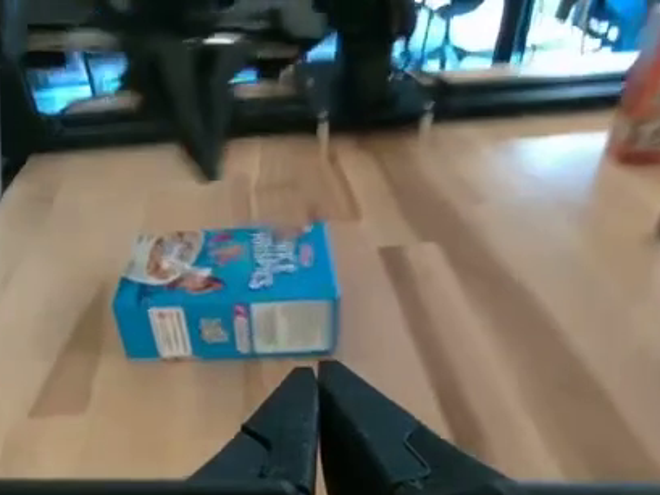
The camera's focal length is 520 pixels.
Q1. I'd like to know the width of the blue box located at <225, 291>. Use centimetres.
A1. 7.7cm, roughly.

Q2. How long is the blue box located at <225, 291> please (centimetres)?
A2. I'd guess 11.9cm.

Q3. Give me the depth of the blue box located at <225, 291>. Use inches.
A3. Maybe 10.9in.

